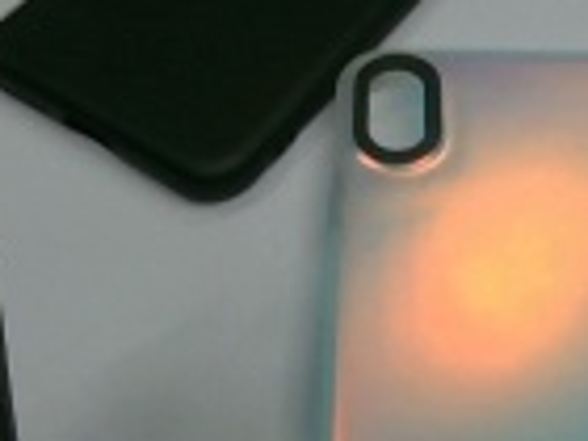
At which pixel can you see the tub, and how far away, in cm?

No tub in this image.

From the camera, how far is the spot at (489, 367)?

~17.5cm.

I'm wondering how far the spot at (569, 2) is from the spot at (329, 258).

~9.9cm.

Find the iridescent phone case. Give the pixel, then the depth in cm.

(535, 405), 17.0cm

